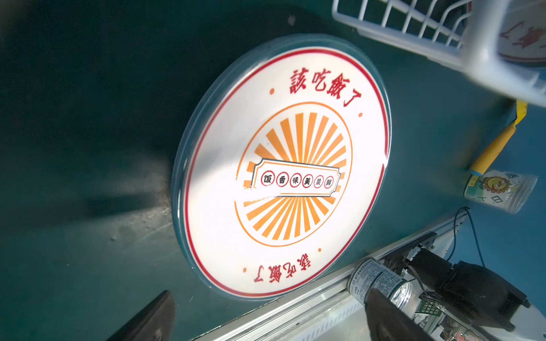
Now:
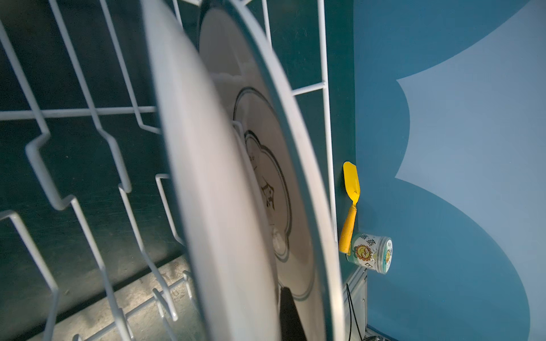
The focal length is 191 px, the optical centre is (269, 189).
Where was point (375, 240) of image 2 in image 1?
[518, 175]
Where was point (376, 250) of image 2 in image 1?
[519, 182]
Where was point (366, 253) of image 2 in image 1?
[502, 184]
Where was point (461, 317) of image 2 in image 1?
out of view
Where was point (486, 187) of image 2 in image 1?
out of view
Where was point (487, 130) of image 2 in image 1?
out of view
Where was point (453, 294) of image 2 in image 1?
out of view
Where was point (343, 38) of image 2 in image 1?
out of view
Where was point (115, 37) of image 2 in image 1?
out of view
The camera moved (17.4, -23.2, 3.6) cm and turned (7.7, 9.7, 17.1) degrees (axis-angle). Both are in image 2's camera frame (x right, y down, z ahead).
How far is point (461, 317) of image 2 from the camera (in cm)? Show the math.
Match in image 1: out of view, so can't triangulate
Depth ~ 49.0 cm
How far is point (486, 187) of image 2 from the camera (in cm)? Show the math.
Match in image 1: out of view, so can't triangulate
Depth ~ 38.8 cm
